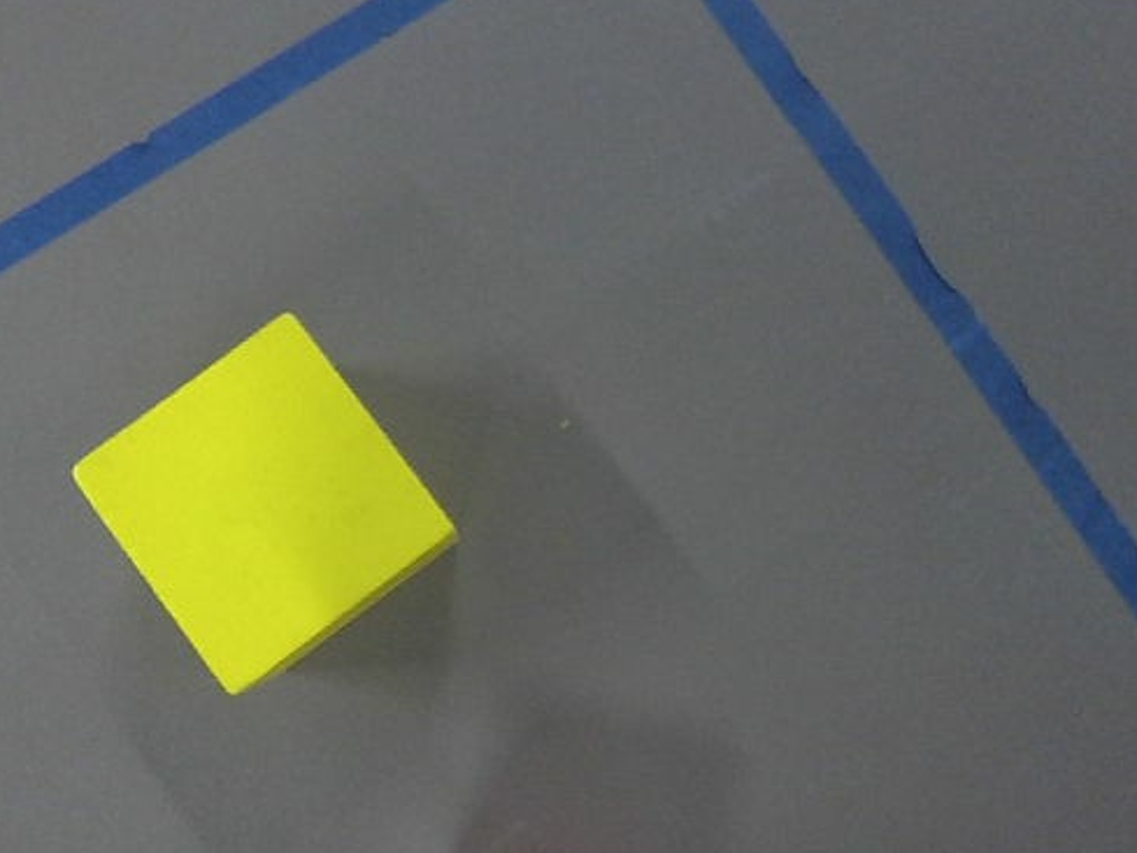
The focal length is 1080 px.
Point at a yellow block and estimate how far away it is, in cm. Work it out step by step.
Pixel: (256, 496)
Edge pixels: (180, 389), (347, 619)
Span in pixels = √((347 − 180)² + (619 − 389)²) = 284 px
True span ≈ 5.0 cm
Distance = focal length × true span ÷ span in pixels = 1080 × 5.0 ÷ 284 = 19.0 cm
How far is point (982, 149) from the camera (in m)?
0.251
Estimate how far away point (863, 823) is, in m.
0.241
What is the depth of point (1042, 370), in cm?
24.8
